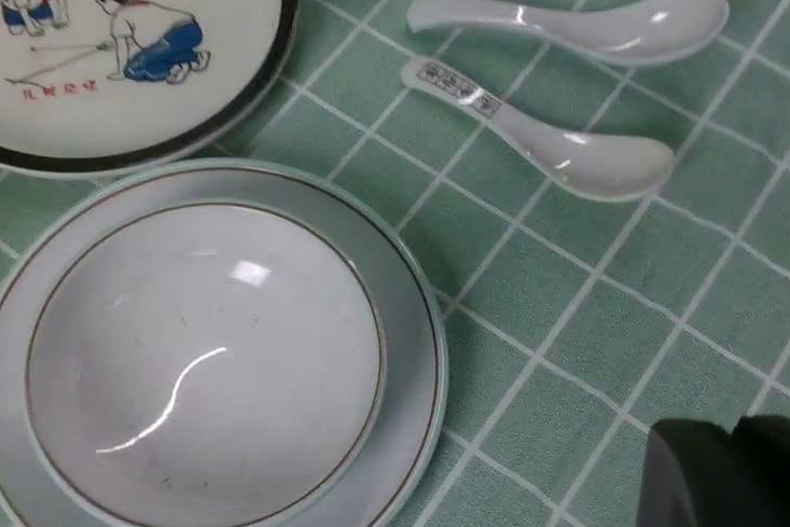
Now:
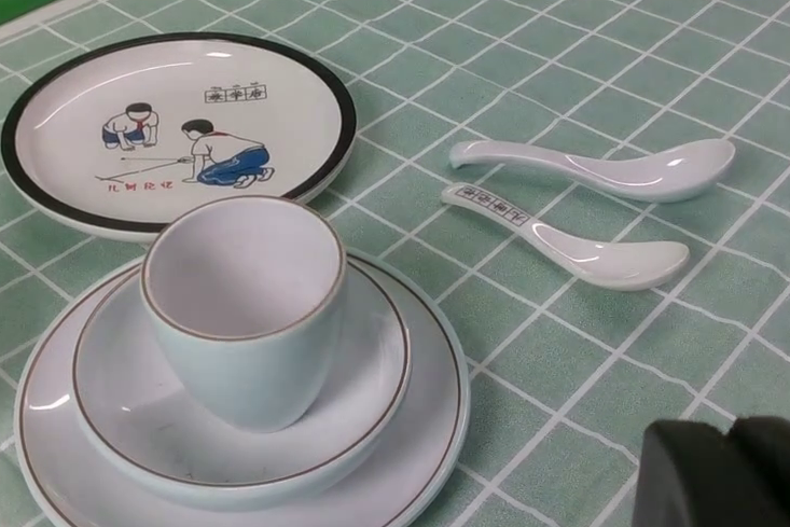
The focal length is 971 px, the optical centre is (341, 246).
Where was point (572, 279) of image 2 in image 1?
[548, 181]
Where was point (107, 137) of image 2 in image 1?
[9, 17]
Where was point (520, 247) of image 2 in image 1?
[490, 140]
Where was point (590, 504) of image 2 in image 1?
[571, 463]
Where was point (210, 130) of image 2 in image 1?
out of view
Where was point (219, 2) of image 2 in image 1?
out of view
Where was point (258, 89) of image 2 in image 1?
out of view
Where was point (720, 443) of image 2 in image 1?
on the gripper
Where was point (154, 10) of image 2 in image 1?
out of view
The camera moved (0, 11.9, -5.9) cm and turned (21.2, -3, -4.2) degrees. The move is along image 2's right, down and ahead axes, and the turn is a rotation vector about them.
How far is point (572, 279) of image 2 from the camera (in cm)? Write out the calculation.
In image 1: (548, 181)
Lens distortion: small
Corrected for the turn = (548, 181) rotated by (-21.2, 3, 4.2) degrees = (605, 570)
Disparity in y = 570 - 279 = 291 px
Pixels from centre = 570 - 246 = 324 px
Depth = (focal length * move down - pixels from centre * move ahead) / disparity = (971 * 11.9 - 324 * (-5.9)) / 291 = (11554.9 - (-1911.6)) / 291 = 13466.5 / 291 = 46.3 cm
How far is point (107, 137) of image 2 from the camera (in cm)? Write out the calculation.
In image 1: (9, 17)
Lens distortion: small
Corrected for the turn = (9, 17) rotated by (-21.2, 3, 4.2) degrees = (76, 361)
Disparity in y = 361 - 137 = 224 px
Pixels from centre = 361 - 246 = 115 px
Depth = (focal length * move down - pixels from centre * move ahead) / disparity = (971 * 11.9 - 115 * (-5.9)) / 224 = (11554.9 - (-678.5)) / 224 = 12233.4 / 224 = 54.6 cm
